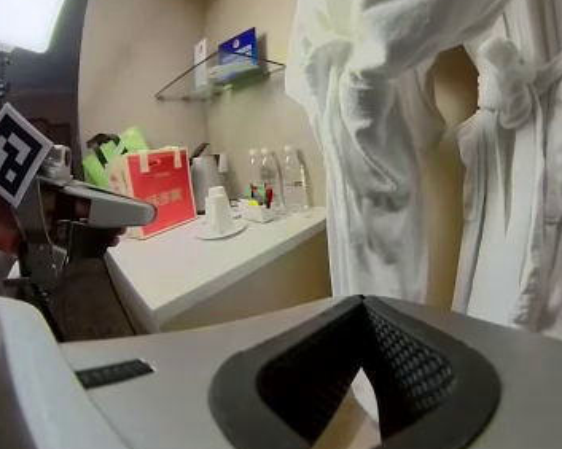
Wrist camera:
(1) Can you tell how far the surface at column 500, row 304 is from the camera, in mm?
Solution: 236 millimeters
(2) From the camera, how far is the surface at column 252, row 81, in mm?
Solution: 856 millimeters
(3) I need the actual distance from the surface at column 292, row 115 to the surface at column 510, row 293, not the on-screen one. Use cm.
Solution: 76.6 centimeters
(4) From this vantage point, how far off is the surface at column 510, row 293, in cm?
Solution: 21.5 centimeters
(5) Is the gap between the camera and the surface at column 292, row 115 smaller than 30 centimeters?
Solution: nope
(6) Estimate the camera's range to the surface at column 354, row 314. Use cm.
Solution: 10.3 centimeters
